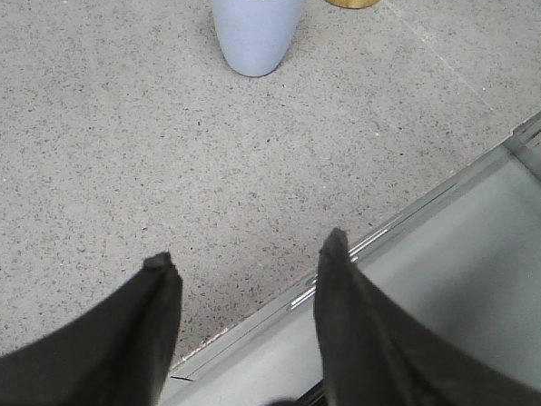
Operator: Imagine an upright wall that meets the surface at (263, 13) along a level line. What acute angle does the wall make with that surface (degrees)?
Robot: 7
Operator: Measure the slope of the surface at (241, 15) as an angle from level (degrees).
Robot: 83
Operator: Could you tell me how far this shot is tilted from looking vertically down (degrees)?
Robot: 23
